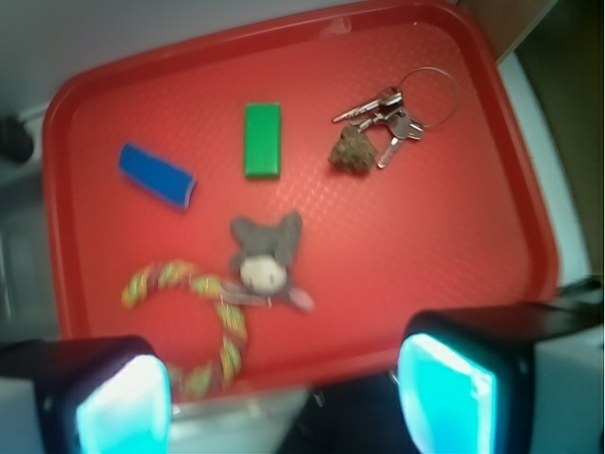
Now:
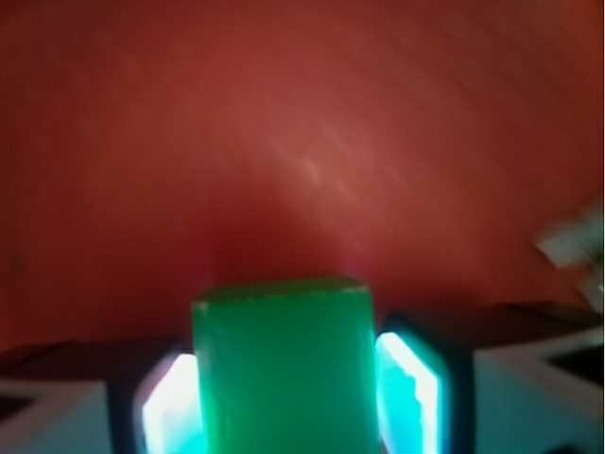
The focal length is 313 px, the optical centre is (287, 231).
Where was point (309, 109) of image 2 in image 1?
[278, 76]
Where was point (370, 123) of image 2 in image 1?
[295, 79]
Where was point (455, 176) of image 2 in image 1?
[322, 94]
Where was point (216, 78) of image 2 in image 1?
[252, 68]
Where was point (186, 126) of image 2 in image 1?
[243, 80]
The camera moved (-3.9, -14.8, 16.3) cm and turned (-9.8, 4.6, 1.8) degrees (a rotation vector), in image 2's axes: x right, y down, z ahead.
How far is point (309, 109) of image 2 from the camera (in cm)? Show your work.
Same point in image 1: (278, 76)
Lens distortion: small
With the camera's turn undone = (278, 76) rotated by (9.8, -4.6, -1.8) degrees = (244, 2)
Disparity in y = 2 - 109 = -107 px
Pixels from centre = 2 - 231 = -229 px
Depth = (focal length · move down - pixels from centre · move ahead) / disparity = (313 · (-14.8) - (-229) · 16.3) / (-107) = (-4632.4 - (-3732.7)) / (-107) = -899.7 / (-107) = 8.4 cm
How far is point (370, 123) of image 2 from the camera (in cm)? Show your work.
Same point in image 1: (295, 79)
Lens distortion: small
With the camera's turn undone = (295, 79) rotated by (9.8, -4.6, -1.8) degrees = (263, 6)
Disparity in y = 6 - 123 = -117 px
Pixels from centre = 6 - 231 = -225 px
Depth = (focal length · move down - pixels from centre · move ahead) / disparity = (313 · (-14.8) - (-225) · 16.3) / (-117) = (-4632.4 - (-3667.5)) / (-117) = -964.9 / (-117) = 8.2 cm
